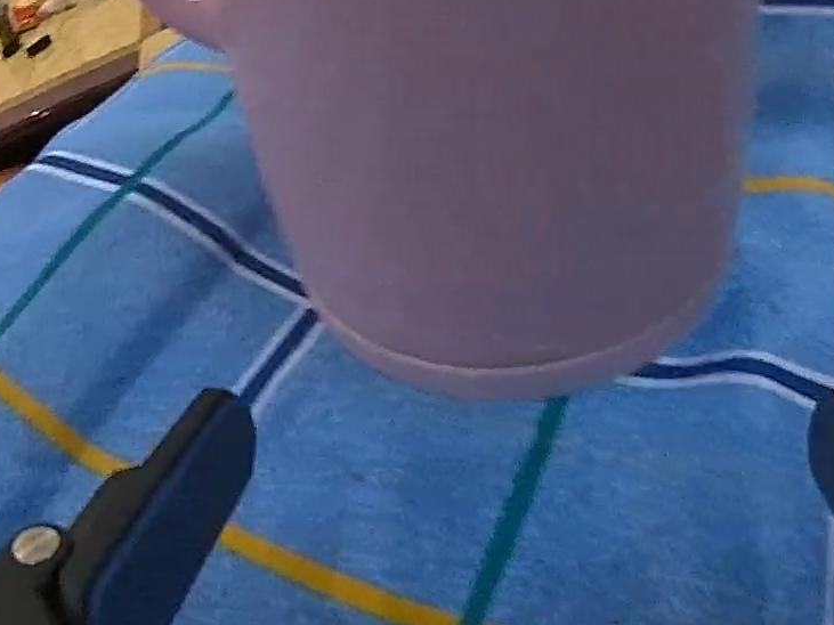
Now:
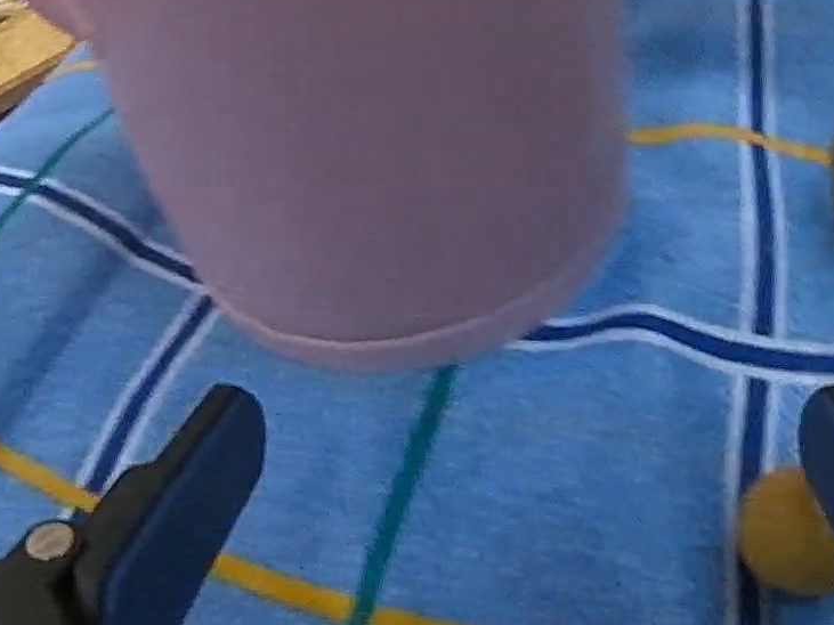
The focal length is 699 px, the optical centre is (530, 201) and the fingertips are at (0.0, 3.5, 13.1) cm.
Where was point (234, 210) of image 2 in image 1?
[353, 222]
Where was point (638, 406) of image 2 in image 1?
[746, 445]
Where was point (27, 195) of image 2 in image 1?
[126, 192]
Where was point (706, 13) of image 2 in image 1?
[812, 68]
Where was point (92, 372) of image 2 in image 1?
[190, 377]
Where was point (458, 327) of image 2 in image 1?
[571, 360]
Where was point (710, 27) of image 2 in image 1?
[815, 83]
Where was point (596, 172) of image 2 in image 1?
[716, 213]
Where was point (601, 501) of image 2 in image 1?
[709, 534]
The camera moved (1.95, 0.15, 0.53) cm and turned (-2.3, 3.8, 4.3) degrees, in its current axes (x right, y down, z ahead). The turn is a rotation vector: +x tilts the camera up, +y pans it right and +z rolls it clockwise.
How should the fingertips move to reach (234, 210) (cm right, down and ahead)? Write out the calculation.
In image 1: (353, 222)
Lens distortion: too large to triangulate
Depth by eye ≈ 13.9 cm
Right of the camera ≈ -6.3 cm
Down from the camera ≈ 0.2 cm
Offset = (right, down, depth) - fingertips = (-6.3, 0.2, 13.9) - (0.0, 3.5, 13.1) = (-6.3, -3.3, 0.8) cm
Between the fingers? no
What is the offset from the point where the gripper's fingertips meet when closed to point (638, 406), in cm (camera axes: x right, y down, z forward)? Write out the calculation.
In image 1: (746, 445)
Lens distortion: too large to triangulate
Depth by eye ≈ 15.2 cm
Right of the camera ≈ 2.4 cm
Down from the camera ≈ 4.6 cm
Offset = (right, down, depth) - fingertips = (2.4, 4.6, 15.2) - (0.0, 3.5, 13.1) = (2.4, 1.1, 2.1) cm
Between the fingers? no
